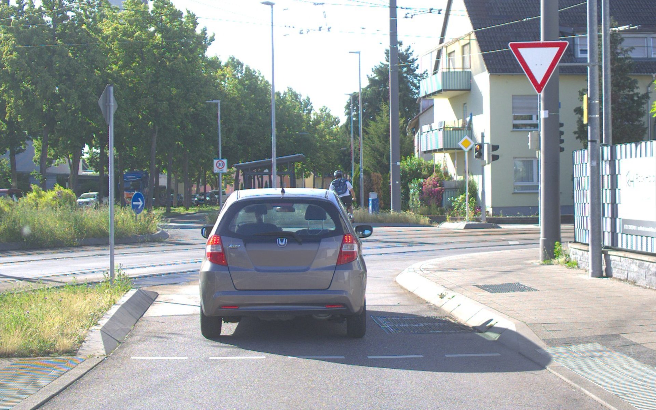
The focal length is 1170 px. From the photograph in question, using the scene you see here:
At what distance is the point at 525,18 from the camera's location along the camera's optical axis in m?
54.5

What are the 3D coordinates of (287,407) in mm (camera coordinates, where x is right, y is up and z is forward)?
(-274, -1459, 8310)

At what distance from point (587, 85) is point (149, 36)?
25.7 metres

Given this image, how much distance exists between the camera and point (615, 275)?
16425 mm

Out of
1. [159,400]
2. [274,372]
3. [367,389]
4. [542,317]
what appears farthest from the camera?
[542,317]

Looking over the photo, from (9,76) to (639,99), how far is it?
30618 millimetres

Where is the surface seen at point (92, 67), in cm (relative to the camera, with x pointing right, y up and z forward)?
(-1183, 670, 5928)

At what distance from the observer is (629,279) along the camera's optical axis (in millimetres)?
15886

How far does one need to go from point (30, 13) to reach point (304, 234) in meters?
51.9

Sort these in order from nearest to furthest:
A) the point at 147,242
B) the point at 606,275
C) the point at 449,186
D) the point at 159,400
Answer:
the point at 159,400, the point at 606,275, the point at 147,242, the point at 449,186

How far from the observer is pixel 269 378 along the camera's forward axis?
9.72 m

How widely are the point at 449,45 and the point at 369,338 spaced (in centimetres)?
4463

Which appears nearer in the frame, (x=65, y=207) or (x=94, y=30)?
(x=65, y=207)

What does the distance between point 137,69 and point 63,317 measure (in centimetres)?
6475

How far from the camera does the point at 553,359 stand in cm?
1041

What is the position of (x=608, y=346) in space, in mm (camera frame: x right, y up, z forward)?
(2614, -1337, 10831)

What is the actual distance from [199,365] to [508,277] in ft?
26.5

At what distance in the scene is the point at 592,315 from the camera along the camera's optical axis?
12.6 metres

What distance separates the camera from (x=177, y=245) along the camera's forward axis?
29.4 metres

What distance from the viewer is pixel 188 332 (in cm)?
1246

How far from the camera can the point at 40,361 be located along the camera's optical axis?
10351 millimetres

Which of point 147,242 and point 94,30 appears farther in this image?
point 94,30

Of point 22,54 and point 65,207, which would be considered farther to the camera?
point 22,54
